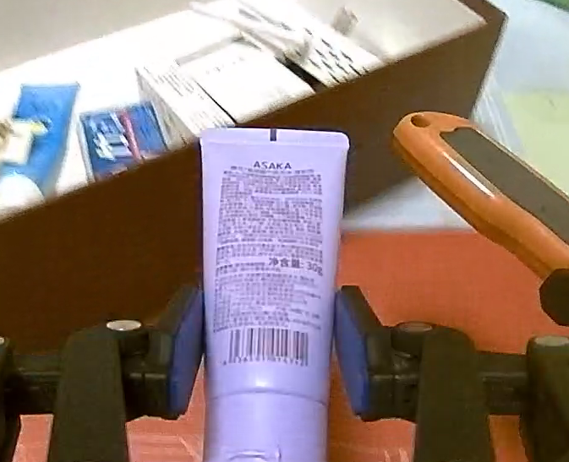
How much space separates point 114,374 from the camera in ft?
0.296

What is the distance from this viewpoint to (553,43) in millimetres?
532

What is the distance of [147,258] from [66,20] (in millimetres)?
246

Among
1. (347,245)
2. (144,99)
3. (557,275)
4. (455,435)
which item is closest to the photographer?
(455,435)

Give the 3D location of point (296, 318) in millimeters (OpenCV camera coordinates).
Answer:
(3, 21, 150)

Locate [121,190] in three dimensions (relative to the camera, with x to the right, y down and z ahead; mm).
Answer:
(-67, -16, 252)

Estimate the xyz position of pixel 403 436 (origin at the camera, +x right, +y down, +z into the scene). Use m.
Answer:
(0.061, 0.107, 0.309)

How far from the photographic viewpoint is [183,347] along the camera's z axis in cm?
12.4

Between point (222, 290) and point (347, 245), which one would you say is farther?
point (347, 245)

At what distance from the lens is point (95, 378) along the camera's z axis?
0.088 meters

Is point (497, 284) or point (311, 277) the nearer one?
point (311, 277)

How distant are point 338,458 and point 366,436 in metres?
0.019

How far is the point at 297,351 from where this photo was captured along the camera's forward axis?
0.147m

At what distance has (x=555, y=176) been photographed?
0.427 m

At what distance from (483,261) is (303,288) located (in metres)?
0.256

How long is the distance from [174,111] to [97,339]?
29.8 centimetres

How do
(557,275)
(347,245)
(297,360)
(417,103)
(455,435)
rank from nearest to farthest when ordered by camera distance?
(455,435) < (297,360) < (557,275) < (417,103) < (347,245)

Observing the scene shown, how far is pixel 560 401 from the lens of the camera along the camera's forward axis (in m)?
0.077

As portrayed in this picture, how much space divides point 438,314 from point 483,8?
7.30 inches

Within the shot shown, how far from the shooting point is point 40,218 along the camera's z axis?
235 mm

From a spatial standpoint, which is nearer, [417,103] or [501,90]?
[417,103]

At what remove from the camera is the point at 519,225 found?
194mm

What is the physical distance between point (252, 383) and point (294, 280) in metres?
0.027
